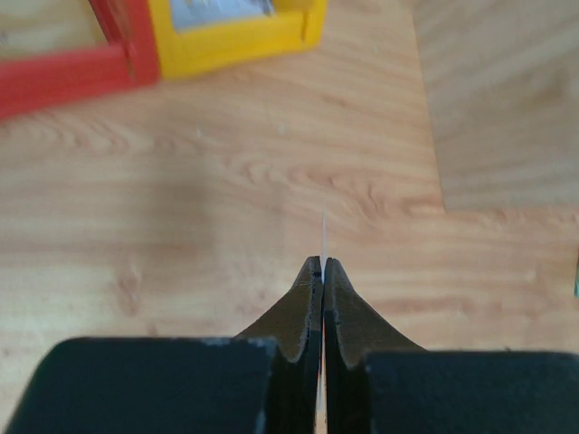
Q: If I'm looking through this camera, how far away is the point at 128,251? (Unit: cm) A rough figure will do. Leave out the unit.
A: 26
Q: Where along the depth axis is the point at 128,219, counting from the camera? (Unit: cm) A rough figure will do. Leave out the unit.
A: 26
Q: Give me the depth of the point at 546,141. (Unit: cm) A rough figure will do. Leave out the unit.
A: 27
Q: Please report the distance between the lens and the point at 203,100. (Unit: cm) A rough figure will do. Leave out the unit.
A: 29
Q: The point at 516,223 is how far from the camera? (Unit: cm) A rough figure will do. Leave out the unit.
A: 42
